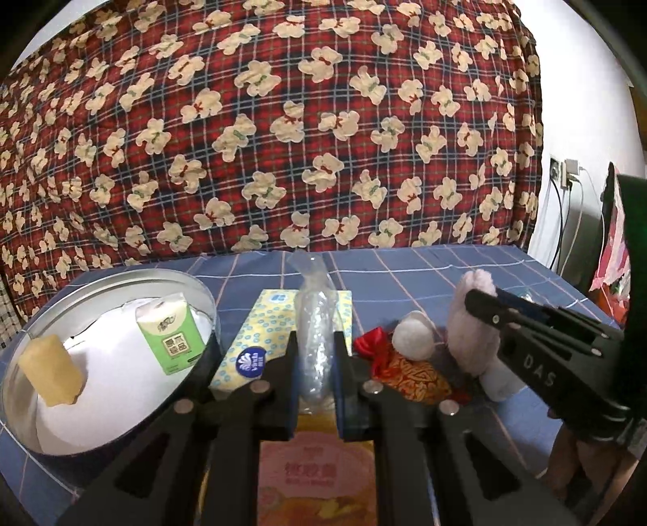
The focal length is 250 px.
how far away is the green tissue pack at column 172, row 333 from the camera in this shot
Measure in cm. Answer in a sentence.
The green tissue pack at column 172, row 333 lies at roughly 17.9 cm from the camera.
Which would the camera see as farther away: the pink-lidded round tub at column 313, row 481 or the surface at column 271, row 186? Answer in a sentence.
Measured from the camera, the farther of the pink-lidded round tub at column 313, row 481 and the surface at column 271, row 186 is the surface at column 271, row 186.
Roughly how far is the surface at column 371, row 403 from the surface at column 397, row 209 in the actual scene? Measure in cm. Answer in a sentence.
The vector from the surface at column 371, row 403 to the surface at column 397, row 209 has a length of 46.7 cm.
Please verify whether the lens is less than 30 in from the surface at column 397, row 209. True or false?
True
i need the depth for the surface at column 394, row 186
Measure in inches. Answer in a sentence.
Seen from the camera, the surface at column 394, row 186 lies at a depth of 17.8 in.
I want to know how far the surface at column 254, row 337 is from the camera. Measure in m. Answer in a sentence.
The z-distance from the camera to the surface at column 254, row 337 is 0.180 m.
